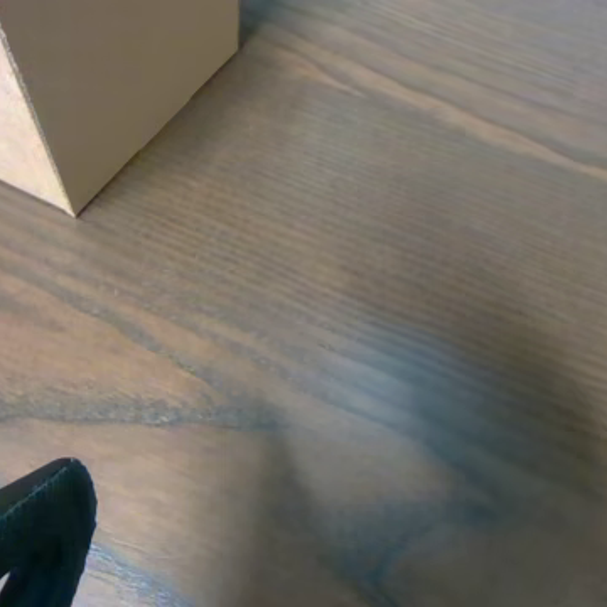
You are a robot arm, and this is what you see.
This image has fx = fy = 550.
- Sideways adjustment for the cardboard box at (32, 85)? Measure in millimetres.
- left 102 millimetres
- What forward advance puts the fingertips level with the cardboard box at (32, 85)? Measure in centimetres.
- 11.3 centimetres
